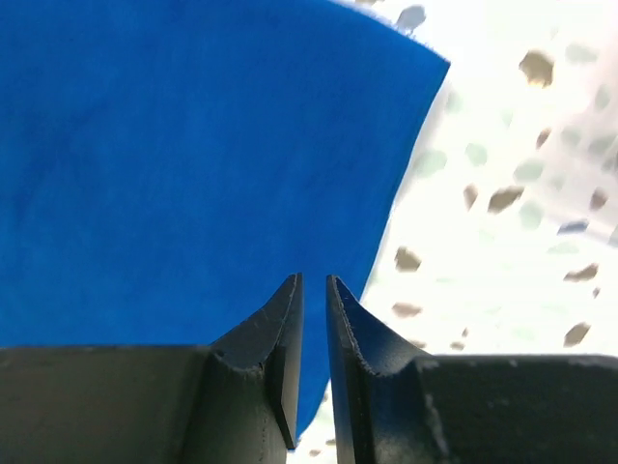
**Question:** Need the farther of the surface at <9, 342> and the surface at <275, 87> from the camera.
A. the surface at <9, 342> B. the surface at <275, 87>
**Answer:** A.

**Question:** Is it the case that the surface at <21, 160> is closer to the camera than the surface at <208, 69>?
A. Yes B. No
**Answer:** B.

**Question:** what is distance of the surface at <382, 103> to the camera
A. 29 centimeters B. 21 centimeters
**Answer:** B.

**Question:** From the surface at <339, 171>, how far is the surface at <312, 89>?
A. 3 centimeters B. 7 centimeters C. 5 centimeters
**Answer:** C.

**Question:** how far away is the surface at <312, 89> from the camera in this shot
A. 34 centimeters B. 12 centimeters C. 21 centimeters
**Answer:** C.

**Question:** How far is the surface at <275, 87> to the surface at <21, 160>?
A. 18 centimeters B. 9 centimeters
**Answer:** A.

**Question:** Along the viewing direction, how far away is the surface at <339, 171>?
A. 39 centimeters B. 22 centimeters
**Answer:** B.

